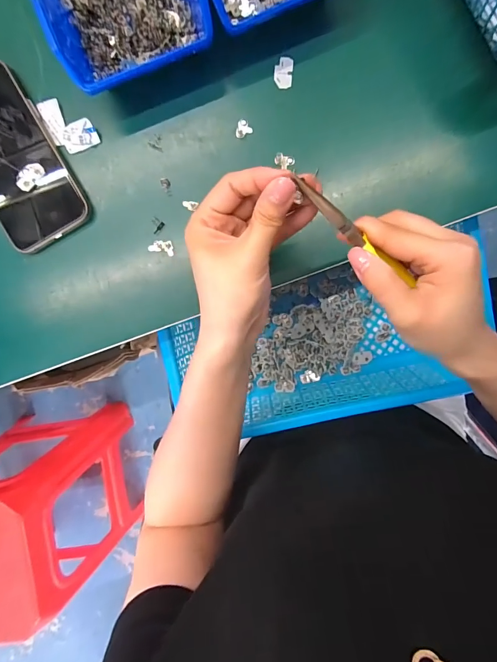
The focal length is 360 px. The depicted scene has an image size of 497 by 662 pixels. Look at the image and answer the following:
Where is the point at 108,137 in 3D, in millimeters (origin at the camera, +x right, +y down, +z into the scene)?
(-128, -179, 325)

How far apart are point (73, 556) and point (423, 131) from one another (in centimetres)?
98.6

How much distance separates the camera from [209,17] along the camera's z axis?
26.3 centimetres

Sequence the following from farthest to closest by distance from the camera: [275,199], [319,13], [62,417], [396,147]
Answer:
[62,417] → [396,147] → [319,13] → [275,199]

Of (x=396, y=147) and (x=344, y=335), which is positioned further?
(x=344, y=335)

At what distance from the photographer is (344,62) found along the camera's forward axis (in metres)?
0.339

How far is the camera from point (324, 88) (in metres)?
0.351

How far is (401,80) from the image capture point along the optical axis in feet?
1.108

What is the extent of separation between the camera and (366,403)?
1.316 feet

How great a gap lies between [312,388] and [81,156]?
0.355m

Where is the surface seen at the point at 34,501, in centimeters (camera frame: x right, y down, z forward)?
(-41.2, 32.8, 71.4)

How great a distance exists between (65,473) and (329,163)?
80.4cm

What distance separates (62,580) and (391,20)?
1049mm

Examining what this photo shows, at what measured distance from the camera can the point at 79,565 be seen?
2.662 feet

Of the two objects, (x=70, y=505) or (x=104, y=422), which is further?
(x=70, y=505)

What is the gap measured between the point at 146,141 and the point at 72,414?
3.302 ft

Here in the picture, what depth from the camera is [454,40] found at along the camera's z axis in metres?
0.310

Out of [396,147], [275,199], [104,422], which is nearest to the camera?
[275,199]

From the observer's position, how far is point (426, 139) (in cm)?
34.8

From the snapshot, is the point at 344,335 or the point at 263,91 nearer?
the point at 263,91

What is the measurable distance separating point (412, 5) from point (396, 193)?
17.1 centimetres

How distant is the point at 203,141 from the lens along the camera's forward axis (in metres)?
0.318

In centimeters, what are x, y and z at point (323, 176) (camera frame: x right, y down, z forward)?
(8.3, -17.0, 38.4)
